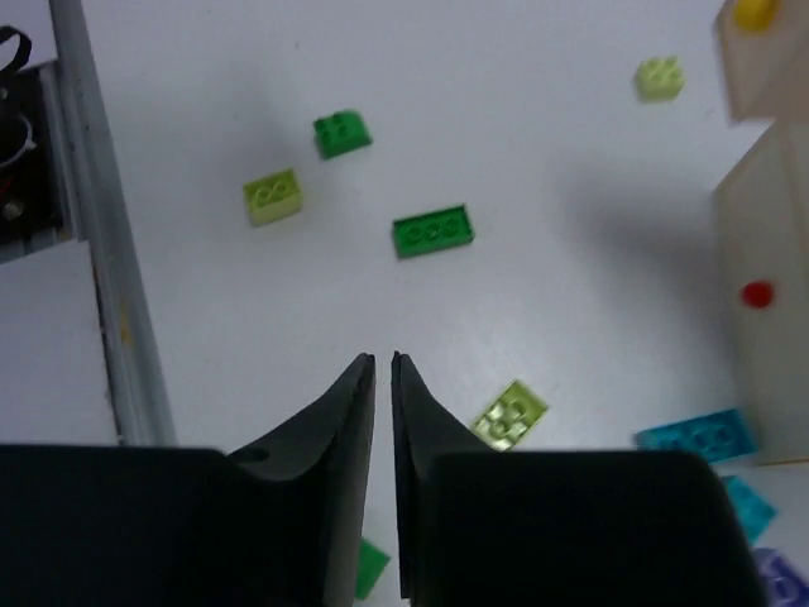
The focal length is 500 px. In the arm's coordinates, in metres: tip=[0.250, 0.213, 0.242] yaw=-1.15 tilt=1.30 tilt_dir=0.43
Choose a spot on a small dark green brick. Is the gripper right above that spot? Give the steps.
Small dark green brick: at (436, 230)
Going straight down, the gripper lands at: (410, 460)
Gap right in the picture ≈ 0.022 m
Gap up in the picture ≈ 0.184 m
Picture right, in the arm's axes = (cos(yaw), sin(yaw)) = (cos(-1.15), sin(-1.15)) = (0.408, -0.913)
Picture up, in the arm's axes = (-sin(yaw), cos(yaw)) = (0.913, 0.408)
Move = gap right · picture right + gap up · picture up = 0.022 · (0.408, -0.913) + 0.184 · (0.913, 0.408) = (0.177, 0.055) m
Target = tip + move = (0.250, 0.213) + (0.177, 0.055) = (0.427, 0.268) m
Length of the move = √(0.177² + 0.055²) = 0.185 m
Lined up (within 0.02 m)? 0.185 ≥ 0.02, so no
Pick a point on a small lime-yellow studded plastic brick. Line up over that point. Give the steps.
Small lime-yellow studded plastic brick: at (659, 79)
Going straight down, the gripper lands at: (410, 460)
Gap right in the picture ≈ 0.227 m
Gap up in the picture ≈ 0.328 m
Picture right, in the arm's axes = (cos(yaw), sin(yaw)) = (cos(-1.15), sin(-1.15)) = (0.408, -0.913)
Picture up, in the arm's axes = (-sin(yaw), cos(yaw)) = (0.913, 0.408)
Move = gap right · picture right + gap up · picture up = 0.227 · (0.408, -0.913) + 0.328 · (0.913, 0.408) = (0.392, -0.073) m
Target = tip + move = (0.250, 0.213) + (0.392, -0.073) = (0.642, 0.140) m
Length of the move = √(0.392² + (-0.073)²) = 0.399 m
Lined up before moving (within 0.02 m)? 0.399 ≥ 0.02, so no
